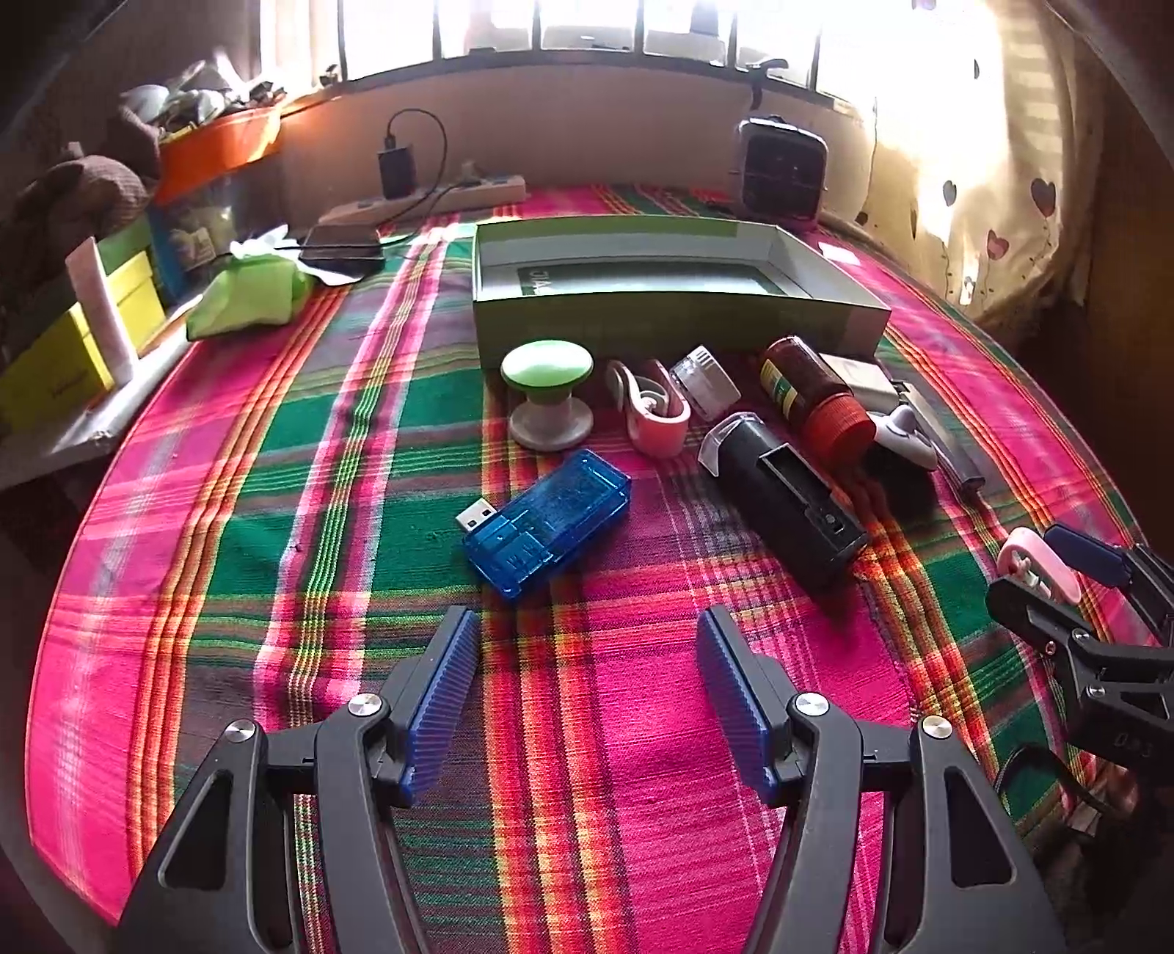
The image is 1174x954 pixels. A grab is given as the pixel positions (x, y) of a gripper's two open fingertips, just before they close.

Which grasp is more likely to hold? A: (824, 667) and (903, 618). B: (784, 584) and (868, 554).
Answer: B

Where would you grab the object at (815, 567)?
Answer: [[714, 537], [836, 493]]

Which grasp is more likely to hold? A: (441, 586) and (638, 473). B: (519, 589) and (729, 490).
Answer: A

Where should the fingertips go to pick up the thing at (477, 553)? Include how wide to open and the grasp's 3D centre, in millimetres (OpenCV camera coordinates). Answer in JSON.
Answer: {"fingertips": [[433, 580], [658, 488]], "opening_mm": 82, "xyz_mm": [-11, 11, 144]}

